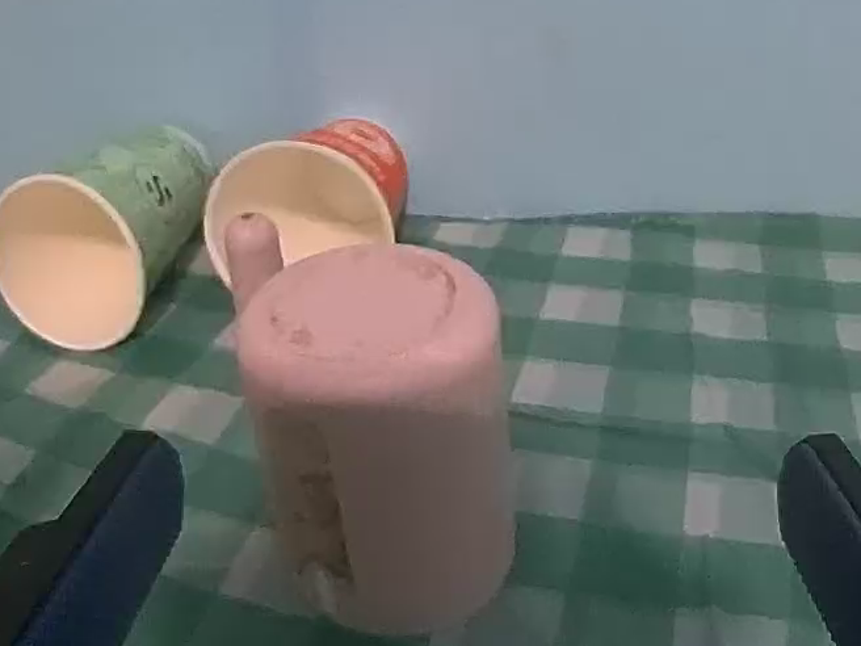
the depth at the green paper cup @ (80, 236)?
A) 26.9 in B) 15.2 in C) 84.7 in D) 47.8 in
B) 15.2 in
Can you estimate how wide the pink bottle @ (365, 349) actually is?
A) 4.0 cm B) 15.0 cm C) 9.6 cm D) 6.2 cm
D) 6.2 cm
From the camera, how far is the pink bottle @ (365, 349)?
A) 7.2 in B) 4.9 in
A) 7.2 in
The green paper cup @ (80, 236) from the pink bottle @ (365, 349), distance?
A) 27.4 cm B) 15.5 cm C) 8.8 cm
A) 27.4 cm
